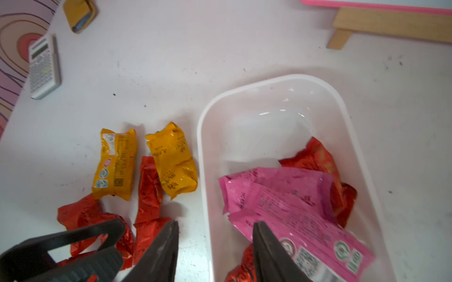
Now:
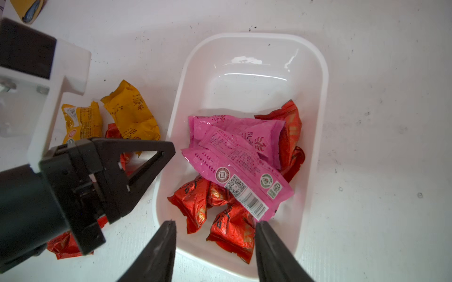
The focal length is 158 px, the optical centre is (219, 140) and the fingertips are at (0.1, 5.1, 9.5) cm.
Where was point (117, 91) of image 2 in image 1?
[163, 131]
